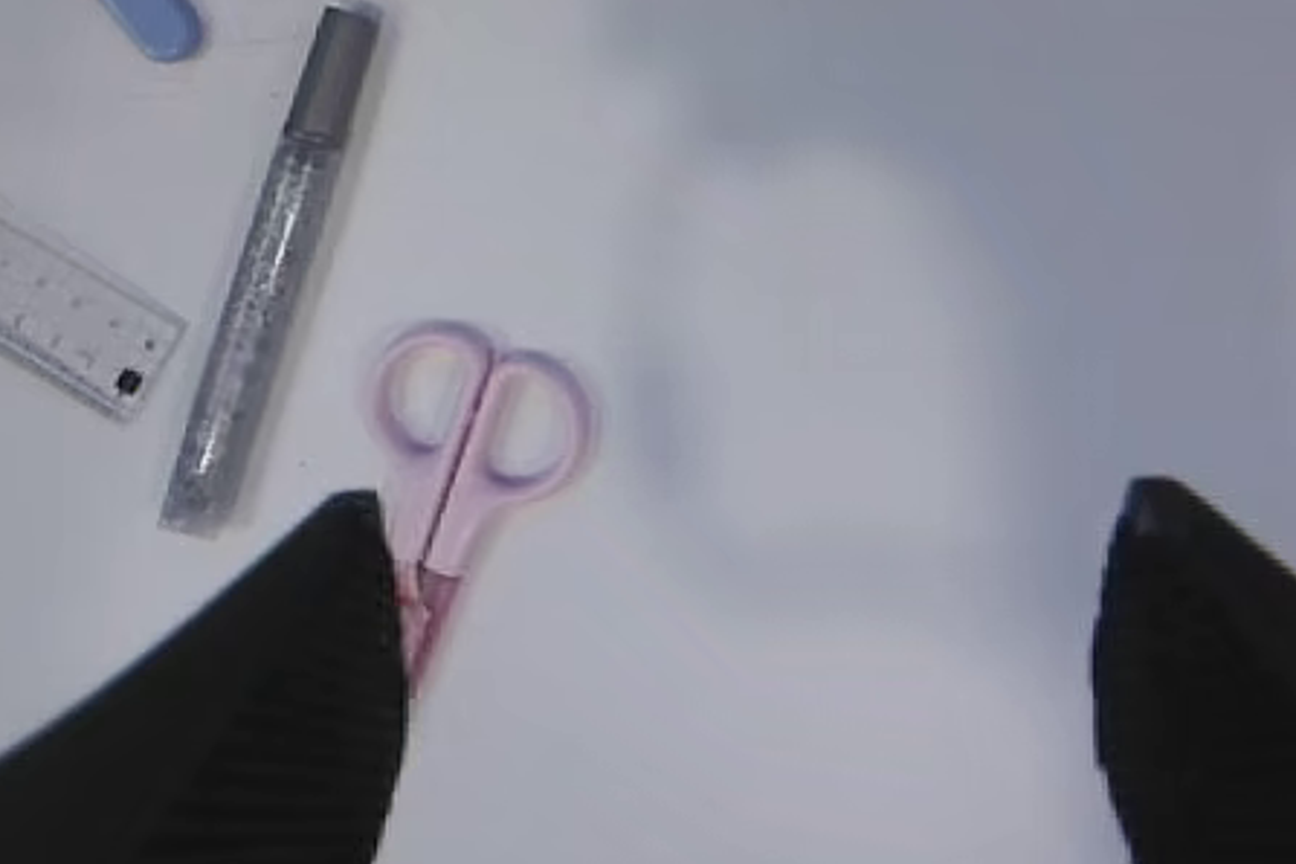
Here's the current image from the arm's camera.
Q1. How far does the camera sit from the pink scissors? A rough figure will do. Write numbers in words.
A1. Three hundred thirty-five millimetres.

Q2. Tell me how far into the scene the silver glue pen sits, measured from the camera. A rough figure will do. Write numbers in words.
A2. Three hundred thirty-five millimetres.

Q3. Hey, how wide's the silver glue pen? A rough figure will do. Write numbers in words.
A3. Sixteen millimetres.

Q4. Need to know how long the silver glue pen is before moving on. A rough figure will do. Write numbers in words.
A4. One hundred twenty-nine millimetres.

